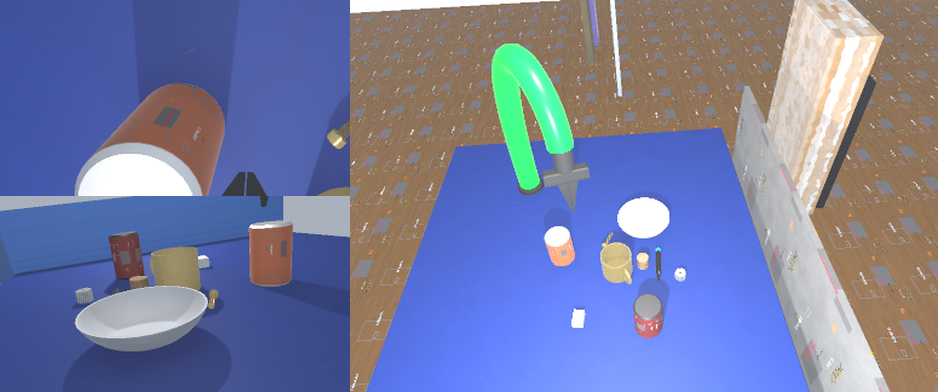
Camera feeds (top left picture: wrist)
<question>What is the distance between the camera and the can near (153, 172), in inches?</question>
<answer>Approximately 8.1 in.</answer>
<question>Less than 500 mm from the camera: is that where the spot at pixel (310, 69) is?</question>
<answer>Yes.</answer>
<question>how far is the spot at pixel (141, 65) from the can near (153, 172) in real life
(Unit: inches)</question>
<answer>Approximately 4.8 in.</answer>
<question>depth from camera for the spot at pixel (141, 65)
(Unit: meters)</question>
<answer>Approximately 0.305 m.</answer>
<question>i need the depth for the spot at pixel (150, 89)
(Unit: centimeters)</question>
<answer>Approximately 31.1 cm.</answer>
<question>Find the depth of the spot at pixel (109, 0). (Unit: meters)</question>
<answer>Approximately 0.292 m.</answer>
